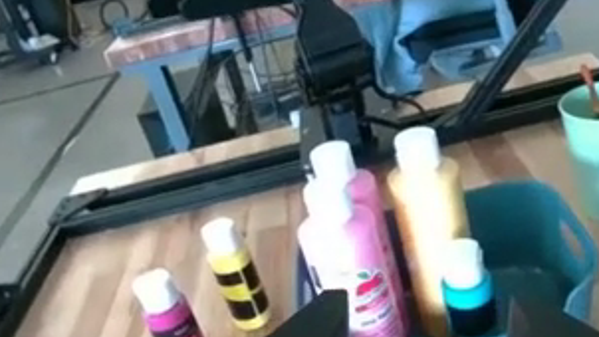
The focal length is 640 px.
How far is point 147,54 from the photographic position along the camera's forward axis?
1.759m

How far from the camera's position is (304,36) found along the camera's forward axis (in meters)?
0.709

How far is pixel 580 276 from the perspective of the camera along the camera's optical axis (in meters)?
0.420

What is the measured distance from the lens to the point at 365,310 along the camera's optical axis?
39.8cm

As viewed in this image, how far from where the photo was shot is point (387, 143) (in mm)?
767

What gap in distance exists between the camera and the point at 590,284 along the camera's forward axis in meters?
0.376

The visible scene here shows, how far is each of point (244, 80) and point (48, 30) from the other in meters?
3.300

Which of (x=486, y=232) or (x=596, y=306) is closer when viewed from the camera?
(x=596, y=306)

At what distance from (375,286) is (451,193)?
0.078 m

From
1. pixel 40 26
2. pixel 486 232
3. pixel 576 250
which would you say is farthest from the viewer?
pixel 40 26

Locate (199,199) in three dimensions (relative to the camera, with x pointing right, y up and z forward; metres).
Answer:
(-0.117, -0.038, 0.792)

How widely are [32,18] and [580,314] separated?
602.7 cm

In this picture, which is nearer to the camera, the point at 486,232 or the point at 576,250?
the point at 576,250

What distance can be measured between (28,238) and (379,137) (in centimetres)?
251.3

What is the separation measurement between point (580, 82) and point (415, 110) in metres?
0.210

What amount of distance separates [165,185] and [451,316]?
0.508m

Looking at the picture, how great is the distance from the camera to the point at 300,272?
47.6 centimetres

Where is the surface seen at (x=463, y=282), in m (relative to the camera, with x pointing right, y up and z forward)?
(0.105, -0.073, 0.397)

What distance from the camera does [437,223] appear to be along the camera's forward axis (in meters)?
0.413

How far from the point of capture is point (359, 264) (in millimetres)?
385

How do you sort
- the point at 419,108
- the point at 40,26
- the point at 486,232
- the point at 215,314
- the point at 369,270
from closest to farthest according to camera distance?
the point at 369,270, the point at 486,232, the point at 215,314, the point at 419,108, the point at 40,26

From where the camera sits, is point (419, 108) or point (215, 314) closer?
point (215, 314)

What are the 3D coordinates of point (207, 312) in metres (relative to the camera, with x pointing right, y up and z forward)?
(-0.083, -0.133, 0.595)
